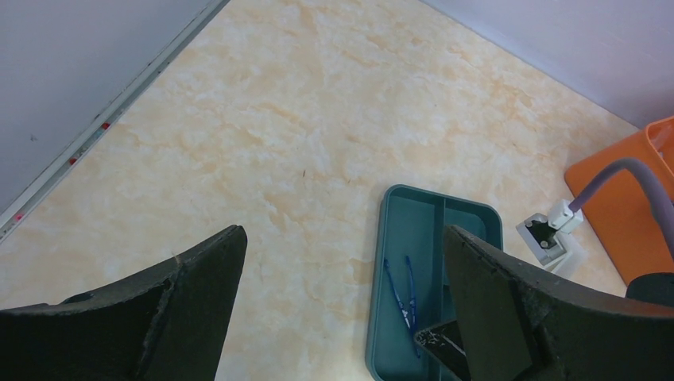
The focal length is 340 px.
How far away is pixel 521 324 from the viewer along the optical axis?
0.083 meters

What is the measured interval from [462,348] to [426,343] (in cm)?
3.8

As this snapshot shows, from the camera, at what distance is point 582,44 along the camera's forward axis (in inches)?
21.88

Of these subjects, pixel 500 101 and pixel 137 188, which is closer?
pixel 137 188

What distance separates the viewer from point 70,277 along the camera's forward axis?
1.036ft

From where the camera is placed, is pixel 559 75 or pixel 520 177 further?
pixel 559 75

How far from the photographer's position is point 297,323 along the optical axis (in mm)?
352

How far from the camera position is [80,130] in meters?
0.374

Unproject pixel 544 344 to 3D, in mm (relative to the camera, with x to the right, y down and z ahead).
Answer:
(44, 33, 74)

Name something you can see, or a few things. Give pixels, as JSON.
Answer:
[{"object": "teal tray", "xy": [470, 226]}]

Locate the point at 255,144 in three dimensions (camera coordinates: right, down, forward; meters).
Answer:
(-0.104, -0.055, 0.410)

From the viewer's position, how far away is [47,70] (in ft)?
1.063

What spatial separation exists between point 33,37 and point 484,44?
0.593 meters

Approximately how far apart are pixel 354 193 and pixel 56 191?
31.0 centimetres

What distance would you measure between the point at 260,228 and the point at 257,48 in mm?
249

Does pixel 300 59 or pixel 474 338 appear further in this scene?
pixel 300 59

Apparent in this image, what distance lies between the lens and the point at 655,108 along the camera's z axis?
1.955 ft

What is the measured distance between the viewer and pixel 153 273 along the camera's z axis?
0.093m
